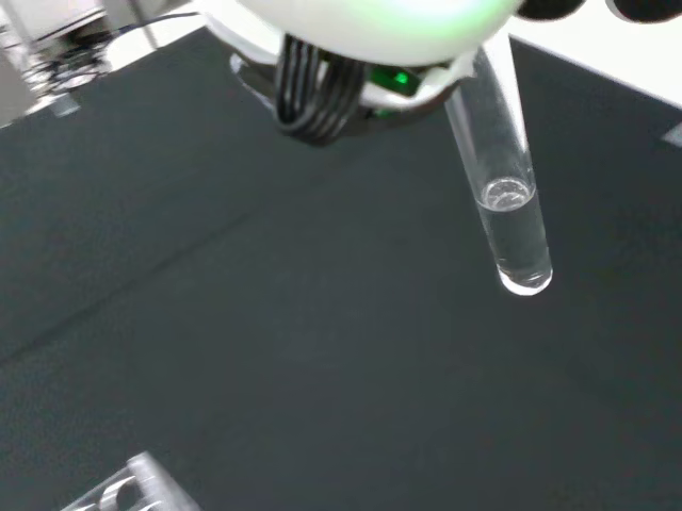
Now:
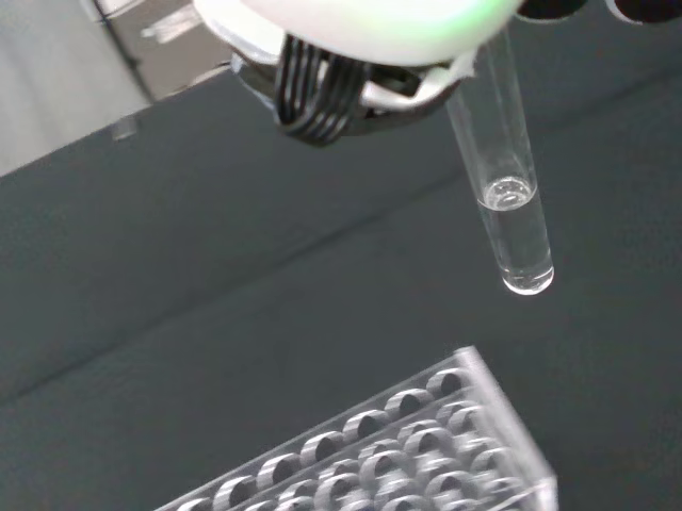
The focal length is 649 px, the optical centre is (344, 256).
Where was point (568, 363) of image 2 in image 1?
[259, 446]
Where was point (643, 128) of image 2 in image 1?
[340, 203]
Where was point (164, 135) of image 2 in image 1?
out of view
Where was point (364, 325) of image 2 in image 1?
[68, 433]
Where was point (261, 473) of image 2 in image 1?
out of view
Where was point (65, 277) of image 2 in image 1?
out of view
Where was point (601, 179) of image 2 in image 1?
[302, 255]
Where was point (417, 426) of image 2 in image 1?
out of view
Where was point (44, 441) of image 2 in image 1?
out of view
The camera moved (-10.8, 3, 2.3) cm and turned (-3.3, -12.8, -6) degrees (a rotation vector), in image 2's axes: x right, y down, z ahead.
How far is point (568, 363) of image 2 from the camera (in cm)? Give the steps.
In image 1: (259, 446)
Lens distortion: small
Corrected for the turn = (259, 446) rotated by (3.3, 12.8, 6) degrees = (388, 403)
Parallax in x = 388 - 568 = -180 px
Pixels from centre = 388 - 344 = 44 px
Depth = (focal length * move right - pixels from centre * move ahead) / parallax = (649 * (-10.8) - 44 * 2.3) / (-180) = (-7009.2 - 101.2) / (-180) = -7110.4 / (-180) = 39.5 cm
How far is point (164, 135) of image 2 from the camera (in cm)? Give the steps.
In image 1: out of view, so can't triangulate
Estimated depth ≈ 69.7 cm
